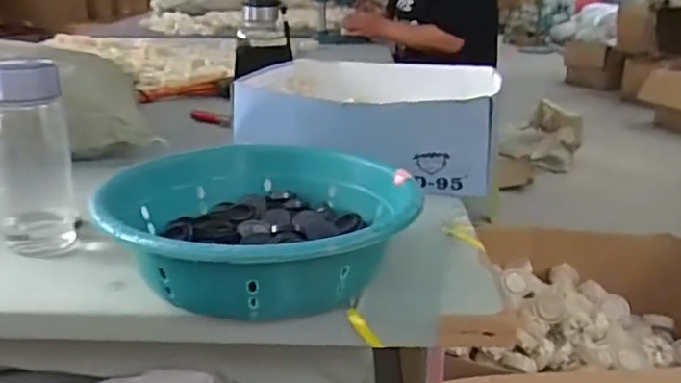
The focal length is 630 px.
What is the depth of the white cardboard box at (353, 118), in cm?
87.1
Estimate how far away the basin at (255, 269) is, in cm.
53.7
